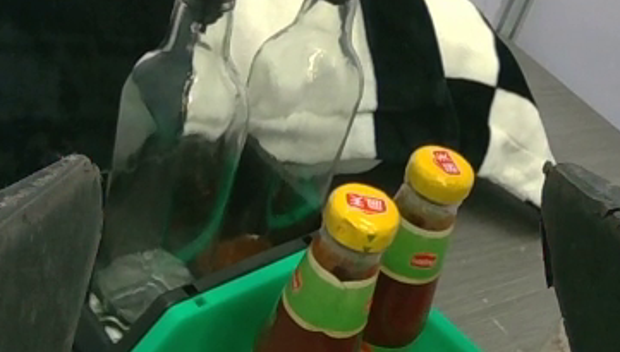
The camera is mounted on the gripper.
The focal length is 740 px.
Input: What distance is point x=586, y=157 from the camera at, in cm?
Output: 82.0
Input: What distance is point x=517, y=304 from the camera at, in cm?
Output: 59.7
Input: What distance is point x=550, y=100 from the camera at, in cm?
Output: 90.3
Input: What distance is point x=605, y=72 from the camera at, in cm?
Output: 92.1
Input: What distance is point x=524, y=28 from the camera at, in cm?
Output: 102.7
Input: What distance is point x=285, y=194 from the camera at, in cm?
Output: 44.9
